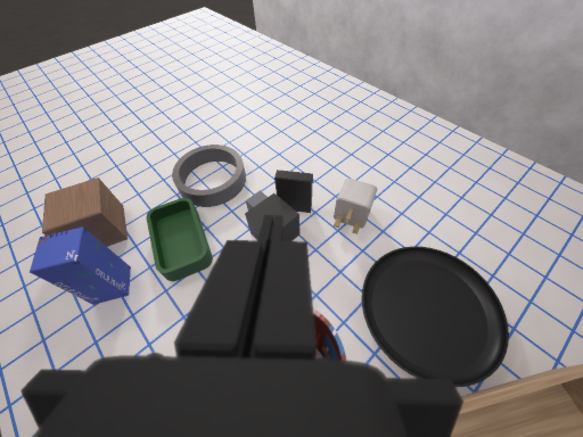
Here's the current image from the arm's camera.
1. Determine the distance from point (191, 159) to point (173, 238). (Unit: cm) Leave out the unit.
12.1
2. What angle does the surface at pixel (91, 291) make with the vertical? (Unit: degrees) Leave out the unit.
0
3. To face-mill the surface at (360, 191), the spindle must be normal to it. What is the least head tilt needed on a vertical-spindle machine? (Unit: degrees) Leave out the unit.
0
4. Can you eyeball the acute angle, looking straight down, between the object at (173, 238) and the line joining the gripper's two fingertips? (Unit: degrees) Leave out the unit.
64
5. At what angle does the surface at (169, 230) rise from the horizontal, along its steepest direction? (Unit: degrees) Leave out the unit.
0
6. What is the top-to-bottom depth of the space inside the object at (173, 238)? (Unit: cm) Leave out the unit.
1.8
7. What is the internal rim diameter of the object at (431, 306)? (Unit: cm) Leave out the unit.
12.7
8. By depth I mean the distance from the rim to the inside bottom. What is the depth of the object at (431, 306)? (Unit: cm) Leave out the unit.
1.0
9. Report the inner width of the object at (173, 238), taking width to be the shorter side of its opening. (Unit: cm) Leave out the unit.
4.6
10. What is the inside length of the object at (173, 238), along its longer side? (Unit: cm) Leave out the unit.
8.4
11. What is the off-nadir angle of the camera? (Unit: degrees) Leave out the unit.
35
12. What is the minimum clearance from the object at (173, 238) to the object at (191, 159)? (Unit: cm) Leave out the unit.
0.6
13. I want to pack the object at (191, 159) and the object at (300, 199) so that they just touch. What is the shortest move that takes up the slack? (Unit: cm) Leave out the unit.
5.7
